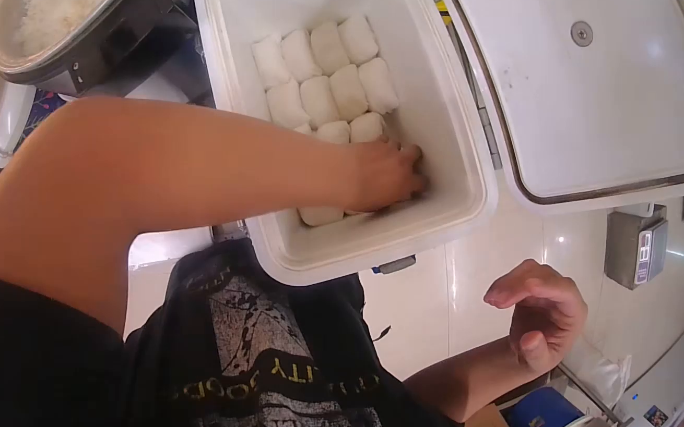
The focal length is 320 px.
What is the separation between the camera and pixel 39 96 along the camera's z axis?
313mm

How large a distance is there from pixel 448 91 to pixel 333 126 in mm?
180

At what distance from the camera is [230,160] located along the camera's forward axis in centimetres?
17.4

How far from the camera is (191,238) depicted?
504 mm

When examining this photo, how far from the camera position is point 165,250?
50.0 centimetres

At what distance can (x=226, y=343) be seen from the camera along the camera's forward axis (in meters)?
0.236

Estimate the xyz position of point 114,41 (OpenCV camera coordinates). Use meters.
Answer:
(-0.194, -0.145, 0.194)

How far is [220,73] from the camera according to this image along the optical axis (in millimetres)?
250

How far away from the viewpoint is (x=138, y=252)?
0.494 metres

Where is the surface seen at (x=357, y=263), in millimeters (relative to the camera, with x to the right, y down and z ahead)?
(13, 43, 275)

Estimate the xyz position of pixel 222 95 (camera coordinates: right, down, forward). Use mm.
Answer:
(-103, -102, 252)

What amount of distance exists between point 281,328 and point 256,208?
0.104 m

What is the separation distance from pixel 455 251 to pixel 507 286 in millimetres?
1354

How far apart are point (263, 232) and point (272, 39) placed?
0.284m

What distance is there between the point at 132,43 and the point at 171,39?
4.3 cm

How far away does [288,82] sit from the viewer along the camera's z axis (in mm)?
405

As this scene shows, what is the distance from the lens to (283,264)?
0.888 feet

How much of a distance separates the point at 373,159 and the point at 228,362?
228mm
